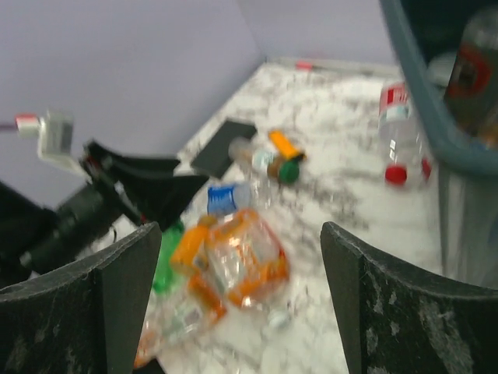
What is the lateral distance, with direction, from the gripper tips to the red cap @ 397,174 in centimetres? Leave out the unit. Positive means left.
-23.2
What is the depth gap between the gripper fingertips and the bin @ 426,29, along the approach direction only in centimetres? Leave out the unit.
28.7
Would the red cap @ 397,174 remain out ahead of the end effector after it moves 40 centimeters forward?
No
Left or right: which way must the jaws travel to line up with the bin @ 426,29?
right
